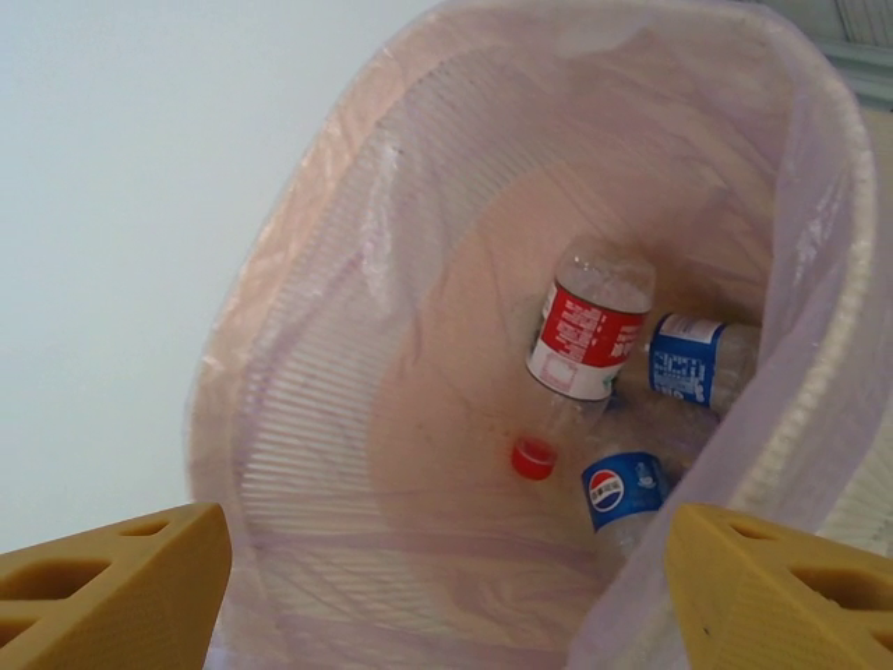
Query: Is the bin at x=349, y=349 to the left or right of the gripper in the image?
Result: left
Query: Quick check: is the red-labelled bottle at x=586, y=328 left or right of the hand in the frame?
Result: right
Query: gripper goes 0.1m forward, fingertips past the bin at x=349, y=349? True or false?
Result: false
